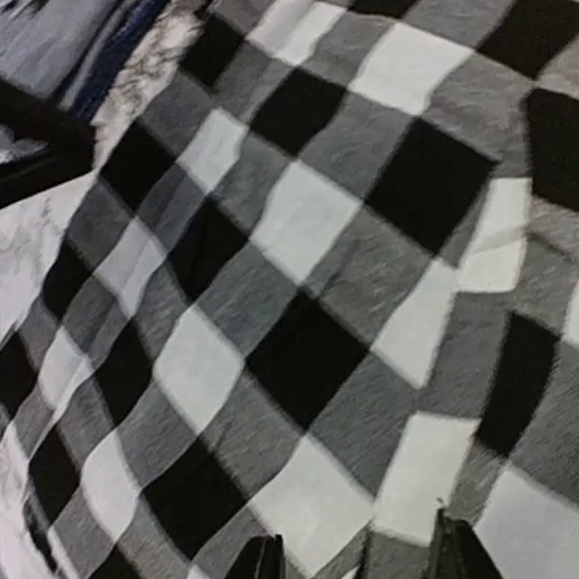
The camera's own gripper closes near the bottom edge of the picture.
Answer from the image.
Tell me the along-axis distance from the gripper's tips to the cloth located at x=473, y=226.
11.0cm
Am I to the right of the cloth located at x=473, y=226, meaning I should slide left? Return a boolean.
false
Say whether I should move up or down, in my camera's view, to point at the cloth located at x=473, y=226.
up
